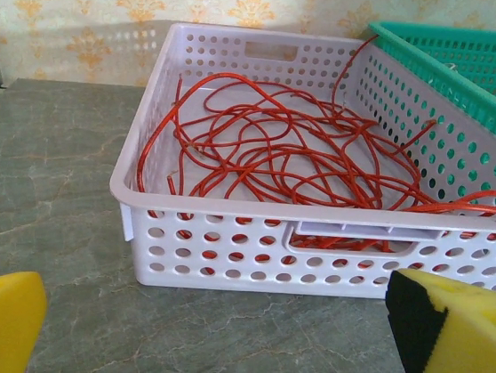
**Question:** Is the arm lined up on the lilac basket at pixel (x=221, y=213), give or take 2 inches? (yes/no)
**Answer:** yes

